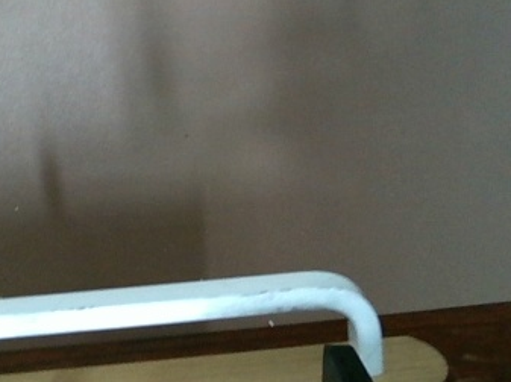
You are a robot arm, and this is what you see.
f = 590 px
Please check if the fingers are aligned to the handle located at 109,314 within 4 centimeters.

Yes

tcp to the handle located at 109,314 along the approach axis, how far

Close to 1.0 centimeters.

